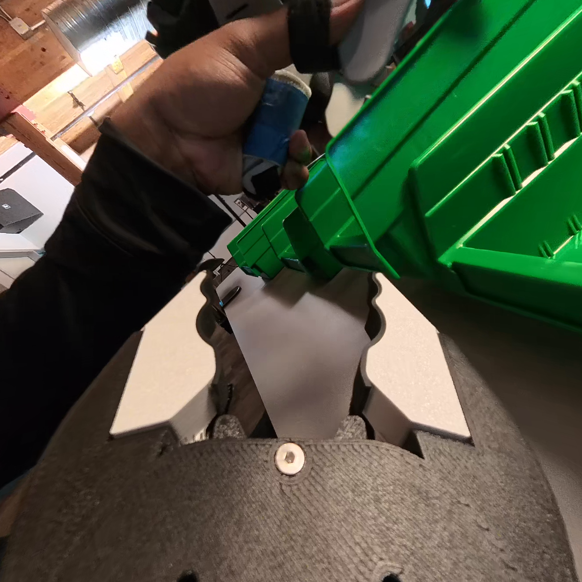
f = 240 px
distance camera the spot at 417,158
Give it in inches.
4.8 inches
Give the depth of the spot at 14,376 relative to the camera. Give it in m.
0.172 meters
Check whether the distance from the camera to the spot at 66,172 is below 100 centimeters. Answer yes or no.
no
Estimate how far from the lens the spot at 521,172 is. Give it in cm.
12.9 centimeters
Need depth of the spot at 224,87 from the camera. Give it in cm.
13.8 centimeters
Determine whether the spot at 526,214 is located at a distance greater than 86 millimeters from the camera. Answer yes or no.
yes
